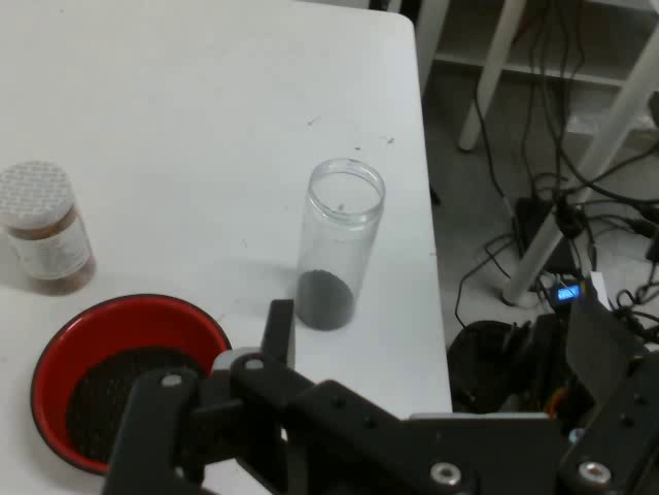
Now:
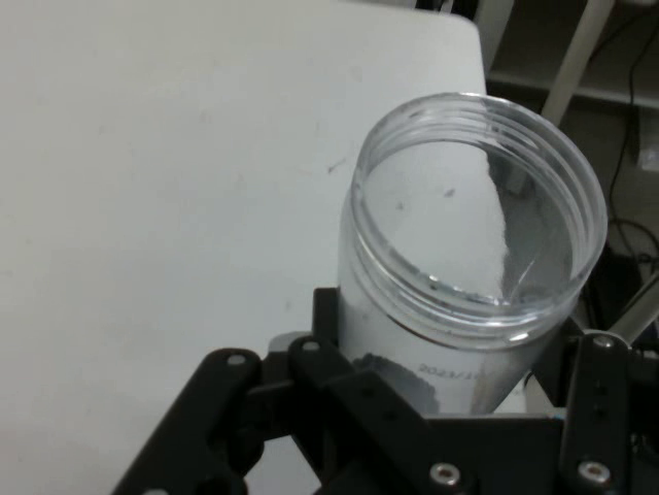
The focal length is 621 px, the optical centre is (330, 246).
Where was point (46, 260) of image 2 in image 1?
[131, 186]
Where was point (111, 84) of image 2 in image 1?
[154, 71]
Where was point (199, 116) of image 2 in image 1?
[218, 91]
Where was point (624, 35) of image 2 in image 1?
[546, 20]
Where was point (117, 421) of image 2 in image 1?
[190, 276]
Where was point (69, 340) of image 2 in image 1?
[154, 233]
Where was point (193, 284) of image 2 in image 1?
[226, 199]
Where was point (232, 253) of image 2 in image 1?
[249, 180]
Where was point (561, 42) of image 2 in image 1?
[495, 27]
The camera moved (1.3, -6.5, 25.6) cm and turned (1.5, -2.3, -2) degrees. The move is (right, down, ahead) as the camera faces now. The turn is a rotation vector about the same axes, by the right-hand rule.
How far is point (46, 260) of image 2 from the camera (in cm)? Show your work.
Match in image 1: (131, 186)
Lens distortion: small
Without the rotation = (131, 186) rotated by (-1.5, 2.3, 2) degrees = (160, 197)
Disparity in x = 160 - 46 = 114 px
Pixels from centre = 160 - 330 = -170 px
Depth = (focal length × move right - pixels from centre × move ahead) / disparity = (621 × 1.3 - (-170) × 25.6) / 114 = (807.3 - (-4352)) / 114 = 5159.3 / 114 = 45.3 cm
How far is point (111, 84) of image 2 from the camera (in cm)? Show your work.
Match in image 1: (154, 71)
Lens distortion: small
Without the rotation = (154, 71) rotated by (-1.5, 2.3, 2) degrees = (188, 85)
Disparity in x = 188 - 111 = 77 px
Pixels from centre = 188 - 330 = -142 px
Depth = (focal length × move right - pixels from centre × move ahead) / disparity = (621 × 1.3 - (-142) × 25.6) / 77 = (807.3 - (-3635.2)) / 77 = 4442.5 / 77 = 57.7 cm
